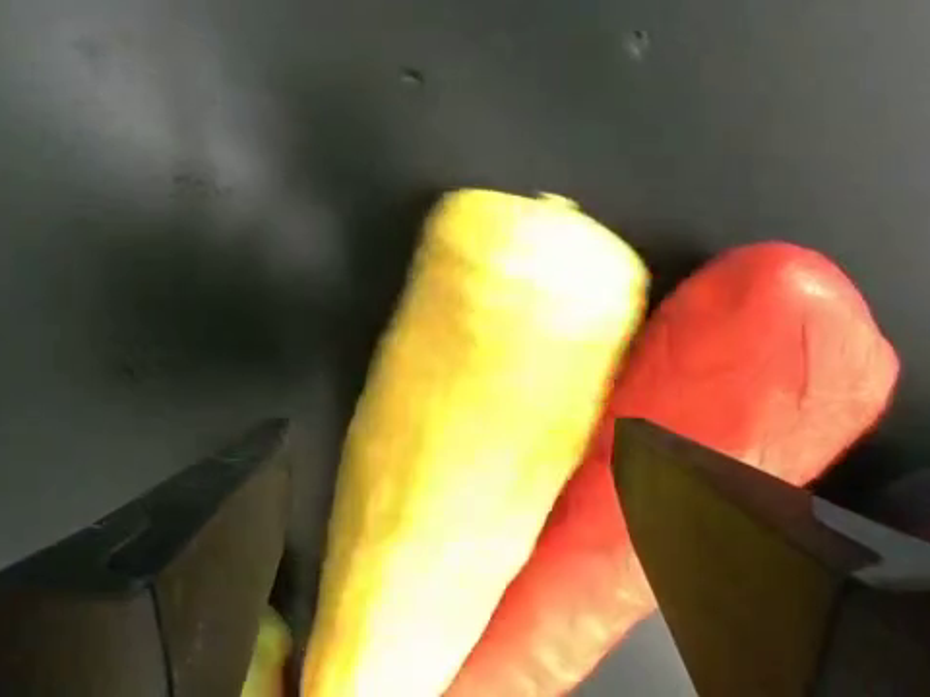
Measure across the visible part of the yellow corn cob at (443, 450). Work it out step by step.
True span ≈ 3.9 cm
Edge pixels: (355, 416), (555, 495)
Apparent span = √((555 − 355)² + (495 − 416)²) = 215 px
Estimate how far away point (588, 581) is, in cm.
11.9
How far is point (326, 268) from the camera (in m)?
0.128
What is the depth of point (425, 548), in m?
0.111
